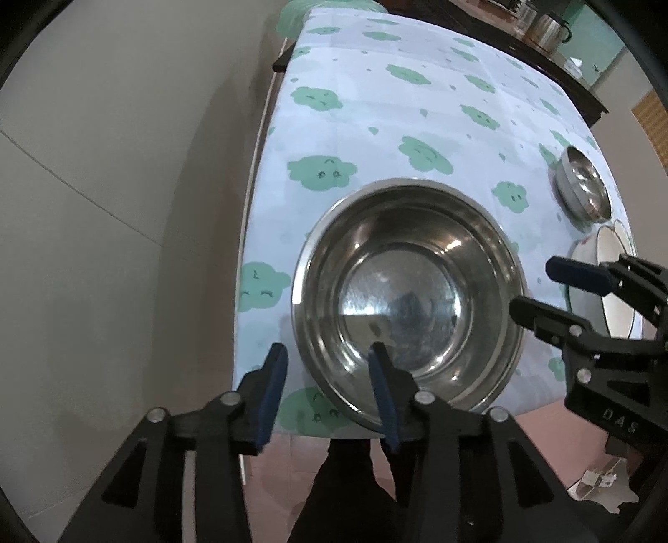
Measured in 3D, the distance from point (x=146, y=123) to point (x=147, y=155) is 62mm.
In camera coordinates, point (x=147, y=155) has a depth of 325mm.
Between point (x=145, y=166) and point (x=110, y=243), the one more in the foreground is point (x=110, y=243).
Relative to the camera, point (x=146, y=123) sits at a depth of 295mm.
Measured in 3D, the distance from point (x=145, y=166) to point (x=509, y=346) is 553mm.
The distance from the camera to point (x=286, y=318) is 211mm.
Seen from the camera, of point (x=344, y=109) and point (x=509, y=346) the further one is point (x=344, y=109).
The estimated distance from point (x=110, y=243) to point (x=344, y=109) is 374mm.
